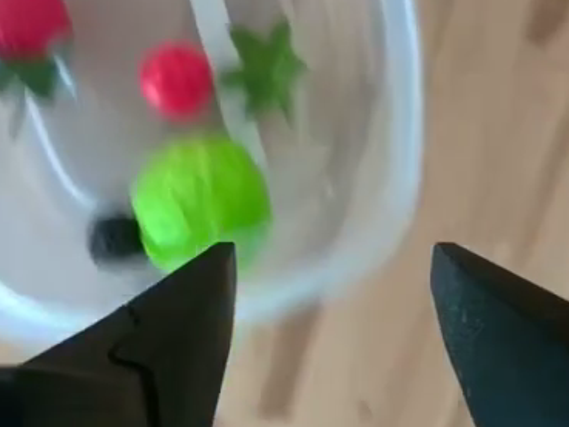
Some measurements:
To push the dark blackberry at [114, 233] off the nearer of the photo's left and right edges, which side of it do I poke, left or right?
right
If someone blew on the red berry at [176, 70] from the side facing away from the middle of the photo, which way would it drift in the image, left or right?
right
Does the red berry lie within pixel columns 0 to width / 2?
yes
